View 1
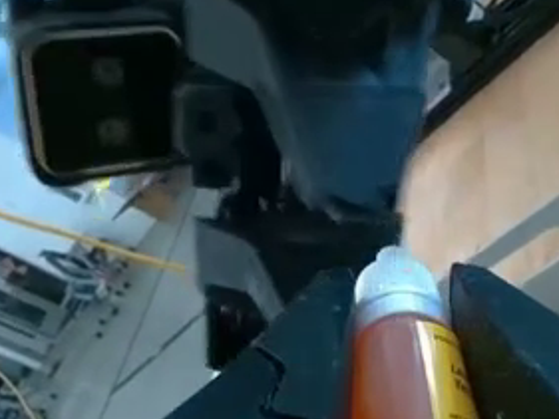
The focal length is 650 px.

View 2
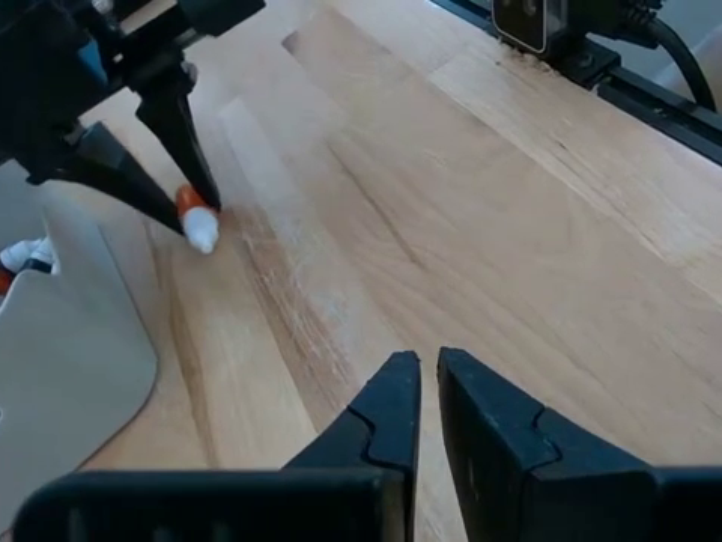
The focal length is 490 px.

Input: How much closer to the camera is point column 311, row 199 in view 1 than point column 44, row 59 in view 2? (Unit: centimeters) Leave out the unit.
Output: 6.3
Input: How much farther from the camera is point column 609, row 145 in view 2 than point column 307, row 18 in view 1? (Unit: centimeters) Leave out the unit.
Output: 5.7
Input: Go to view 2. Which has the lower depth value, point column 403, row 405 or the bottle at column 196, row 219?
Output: point column 403, row 405
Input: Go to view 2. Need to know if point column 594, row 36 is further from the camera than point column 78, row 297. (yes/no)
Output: yes
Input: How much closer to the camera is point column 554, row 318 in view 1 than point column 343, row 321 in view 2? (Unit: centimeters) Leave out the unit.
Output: 12.8
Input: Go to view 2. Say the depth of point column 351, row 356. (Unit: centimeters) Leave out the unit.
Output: 19.8
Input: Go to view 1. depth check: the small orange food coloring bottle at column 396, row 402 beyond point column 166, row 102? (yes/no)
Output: no
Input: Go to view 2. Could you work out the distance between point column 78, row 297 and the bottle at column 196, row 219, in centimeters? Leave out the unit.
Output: 7.8
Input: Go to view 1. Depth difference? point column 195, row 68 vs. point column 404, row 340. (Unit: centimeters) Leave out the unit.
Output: 9.9
